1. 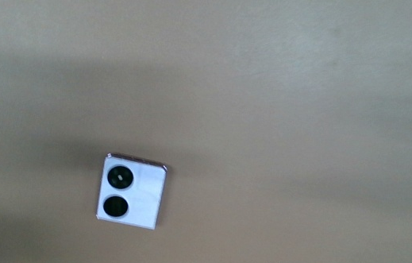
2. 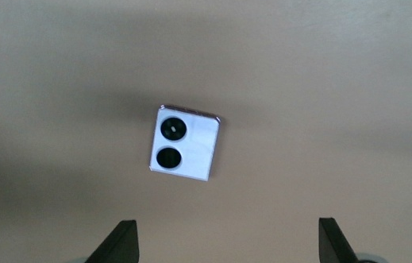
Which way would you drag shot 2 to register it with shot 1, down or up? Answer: down
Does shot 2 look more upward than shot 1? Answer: no
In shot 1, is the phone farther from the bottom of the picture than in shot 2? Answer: no
